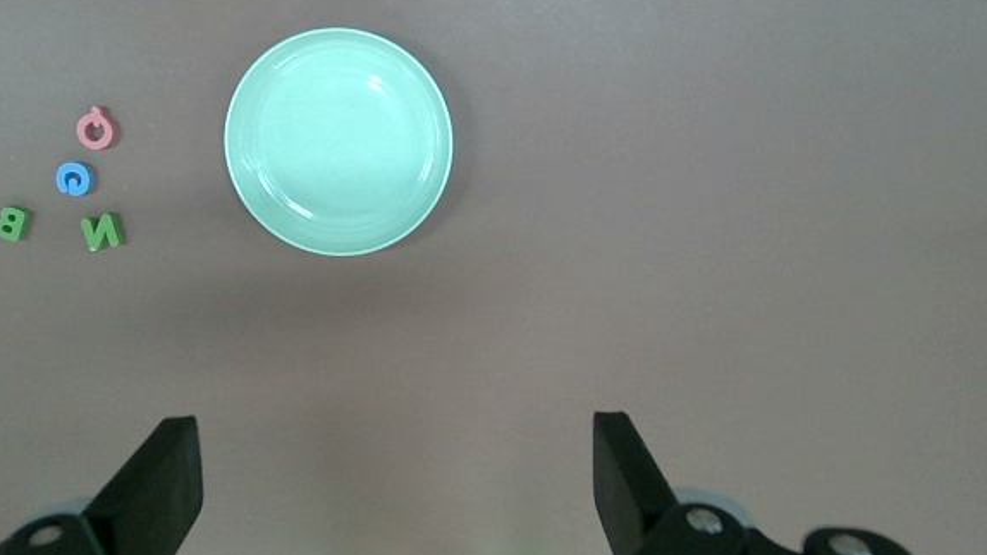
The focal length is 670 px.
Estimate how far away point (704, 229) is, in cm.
60.7
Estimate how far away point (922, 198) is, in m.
0.597
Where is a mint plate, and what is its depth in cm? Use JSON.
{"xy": [337, 145], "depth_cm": 59.9}
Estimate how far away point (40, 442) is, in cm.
65.6
